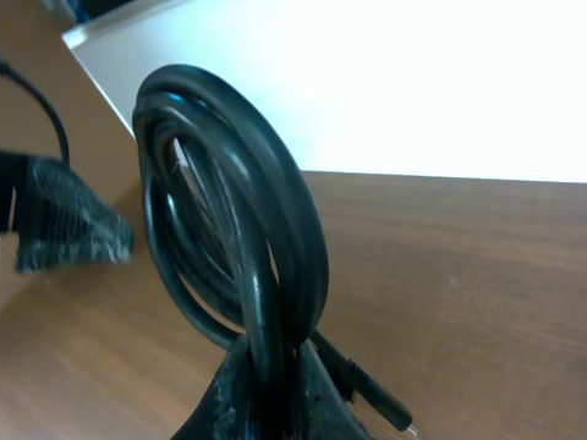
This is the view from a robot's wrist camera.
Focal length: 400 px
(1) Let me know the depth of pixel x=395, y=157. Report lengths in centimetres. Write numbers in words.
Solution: sixty-six centimetres
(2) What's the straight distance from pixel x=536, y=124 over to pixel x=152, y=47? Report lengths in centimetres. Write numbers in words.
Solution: sixty-eight centimetres
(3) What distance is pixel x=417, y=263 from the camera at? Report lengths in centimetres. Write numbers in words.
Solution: fifty-four centimetres
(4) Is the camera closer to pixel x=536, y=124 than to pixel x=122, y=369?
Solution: yes
